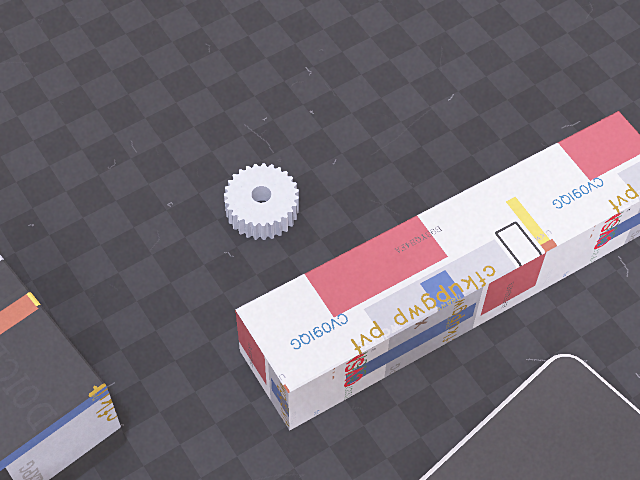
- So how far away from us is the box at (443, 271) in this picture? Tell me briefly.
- It's roughly 0.517 metres from the lens.
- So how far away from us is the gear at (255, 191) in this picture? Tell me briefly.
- It's roughly 0.575 metres from the lens.
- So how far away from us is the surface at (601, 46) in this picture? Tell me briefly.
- It's roughly 0.633 metres from the lens.
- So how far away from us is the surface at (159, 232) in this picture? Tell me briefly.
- It's roughly 0.574 metres from the lens.
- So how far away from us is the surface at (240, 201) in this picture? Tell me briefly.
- It's roughly 0.568 metres from the lens.
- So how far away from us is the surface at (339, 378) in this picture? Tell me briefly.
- It's roughly 0.507 metres from the lens.
